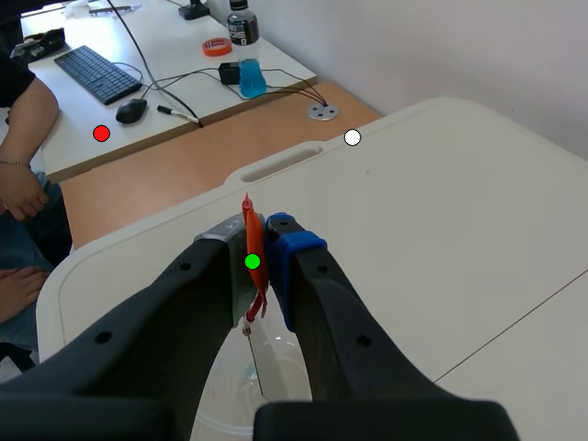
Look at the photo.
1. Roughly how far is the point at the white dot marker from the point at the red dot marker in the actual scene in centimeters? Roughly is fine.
69 cm
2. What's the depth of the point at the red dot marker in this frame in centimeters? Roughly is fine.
85 cm
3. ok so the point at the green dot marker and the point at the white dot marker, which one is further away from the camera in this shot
The point at the white dot marker
